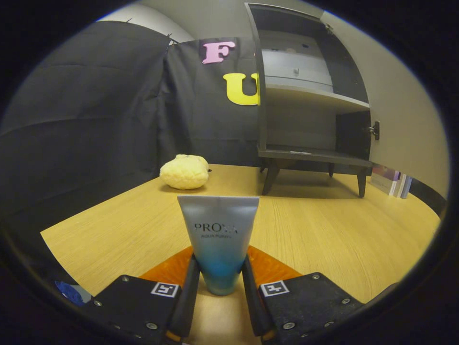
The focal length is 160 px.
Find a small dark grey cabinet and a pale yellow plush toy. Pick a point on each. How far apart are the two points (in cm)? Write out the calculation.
Small dark grey cabinet: at (310, 120), depth ≈ 51.1 cm
Pale yellow plush toy: at (184, 171), depth ≈ 39.3 cm
Offset in the image plane ≈ 50.6 cm
Depth offset = 51.1 - 39.3 = 11.8 cm
Straight-line distance = sqrt(offset in the image plane^2 + depth offset^2) = sqrt(50.6^2 + 11.8^2) = 52.0 cm
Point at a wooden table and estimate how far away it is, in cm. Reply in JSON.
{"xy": [329, 239], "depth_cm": 18.8}
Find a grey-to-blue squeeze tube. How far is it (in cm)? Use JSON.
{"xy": [219, 239], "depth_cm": 9.6}
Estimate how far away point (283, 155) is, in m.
0.35
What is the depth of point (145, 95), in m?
0.75
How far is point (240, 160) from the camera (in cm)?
88.4
